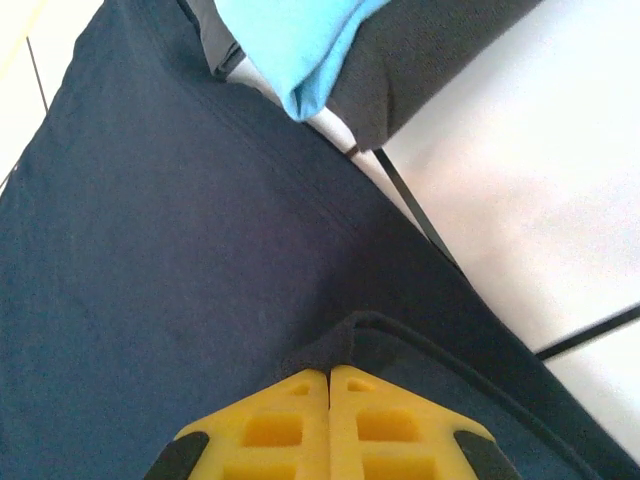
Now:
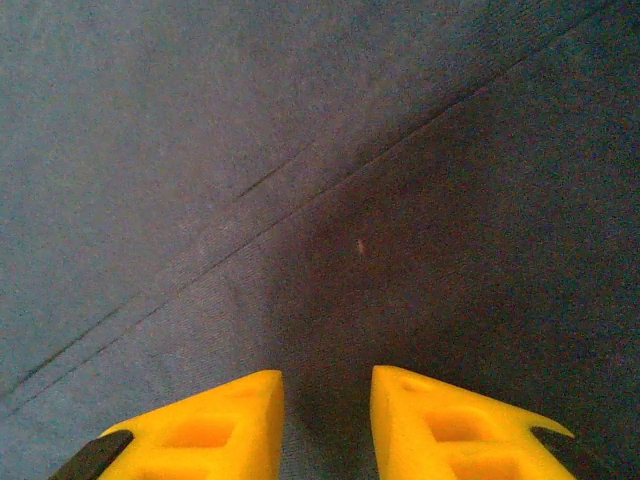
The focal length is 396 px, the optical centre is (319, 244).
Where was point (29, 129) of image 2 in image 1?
[55, 382]
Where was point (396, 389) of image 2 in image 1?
on the gripper
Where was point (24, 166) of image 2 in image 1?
[53, 408]
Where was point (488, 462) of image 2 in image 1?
on the gripper
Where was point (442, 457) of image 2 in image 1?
on the gripper
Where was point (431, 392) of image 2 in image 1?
on the gripper
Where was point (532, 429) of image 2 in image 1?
on the gripper
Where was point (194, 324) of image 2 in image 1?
out of view
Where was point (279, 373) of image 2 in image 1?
on the gripper
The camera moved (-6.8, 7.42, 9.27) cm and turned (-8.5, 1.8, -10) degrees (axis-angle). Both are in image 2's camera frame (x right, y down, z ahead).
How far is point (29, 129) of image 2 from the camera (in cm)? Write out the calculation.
Match in image 1: (55, 382)
Lens distortion: small
Without the rotation = (55, 382) rotated by (8.5, -1.8, 10) degrees = (30, 274)
Parallax in y = 274 - 129 = 145 px
Pixels from centre = 274 - 244 = 30 px
Depth = (focal length × move down - pixels from centre × move ahead) / parallax = (396 × 7.42 - 30 × 9.27) / 145 = (2938.32 - 278.1) / 145 = 2660.22 / 145 = 18.3 cm
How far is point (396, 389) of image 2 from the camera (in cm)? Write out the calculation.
Match in image 1: it moves with the camera, so can't triangulate
Depth ≈ 7.7 cm
